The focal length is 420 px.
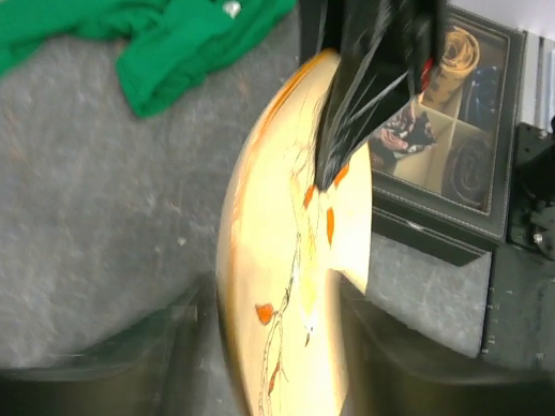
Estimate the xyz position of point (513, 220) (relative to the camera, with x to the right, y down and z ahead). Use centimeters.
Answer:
(30.1, 1.6, 53.3)

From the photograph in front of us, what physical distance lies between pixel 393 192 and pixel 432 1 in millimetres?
249

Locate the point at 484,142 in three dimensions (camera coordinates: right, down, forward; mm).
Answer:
(244, -77, 498)

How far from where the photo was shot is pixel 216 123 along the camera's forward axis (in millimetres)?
531

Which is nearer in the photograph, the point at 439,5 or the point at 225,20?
the point at 439,5

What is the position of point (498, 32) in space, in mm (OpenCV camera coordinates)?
(303, -239, 584)

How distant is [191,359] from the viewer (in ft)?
0.352

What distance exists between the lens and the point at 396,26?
0.691 ft

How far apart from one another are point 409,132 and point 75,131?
388 mm

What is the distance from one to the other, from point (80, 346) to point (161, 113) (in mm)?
286

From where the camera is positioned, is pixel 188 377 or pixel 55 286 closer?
pixel 188 377

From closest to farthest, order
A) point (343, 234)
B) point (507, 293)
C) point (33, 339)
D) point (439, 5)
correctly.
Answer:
1. point (439, 5)
2. point (343, 234)
3. point (33, 339)
4. point (507, 293)

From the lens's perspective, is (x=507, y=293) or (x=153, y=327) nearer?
(x=153, y=327)

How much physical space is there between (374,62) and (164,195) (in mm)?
314

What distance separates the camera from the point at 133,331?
0.091 m

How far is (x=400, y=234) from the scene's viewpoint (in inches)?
19.12

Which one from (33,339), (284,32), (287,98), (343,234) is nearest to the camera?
(287,98)

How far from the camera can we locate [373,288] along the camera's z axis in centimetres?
47.0

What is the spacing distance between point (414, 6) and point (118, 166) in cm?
37.6

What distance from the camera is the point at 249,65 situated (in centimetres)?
58.1

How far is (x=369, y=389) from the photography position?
80mm

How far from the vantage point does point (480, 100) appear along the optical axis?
20.86 inches

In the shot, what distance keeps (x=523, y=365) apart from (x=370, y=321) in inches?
18.40
